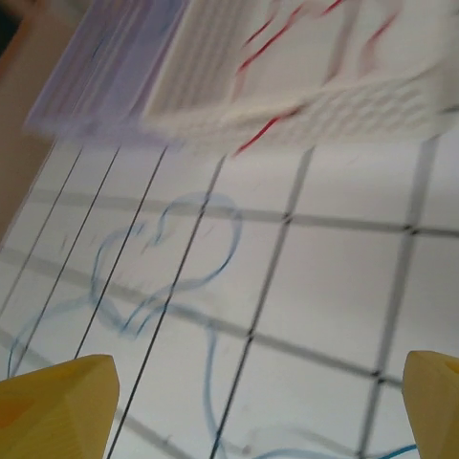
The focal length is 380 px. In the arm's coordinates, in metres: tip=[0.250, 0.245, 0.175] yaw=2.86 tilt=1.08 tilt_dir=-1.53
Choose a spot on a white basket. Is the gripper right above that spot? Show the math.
White basket: pixel (386, 99)
Spot straight below the gripper: (409, 416)
Error right in the image ~ 0.037 m (measured in the arm's xy plane; from this camera angle, the point appears left of the landing spot)
Error up in the image ~ 0.180 m
Image right, in the arm's axes = (cos(yaw), sin(yaw)) = (cos(2.86), sin(2.86)) = (-0.961, 0.278)
Image up, in the arm's axes = (-sin(yaw), cos(yaw)) = (-0.278, -0.961)
Move = error right * image right + error up * image up = 0.037 * (-0.961, 0.278) + 0.180 * (-0.278, -0.961) = (-0.086, -0.163) m
New position = tip + move = (0.250, 0.245) + (-0.086, -0.163) = (0.164, 0.082) m
Length of the move = sqrt((-0.086)**2 + (-0.163)**2) = 0.184 m
Lined up (within 0.02 m)? 0.184 >= 0.02, so no
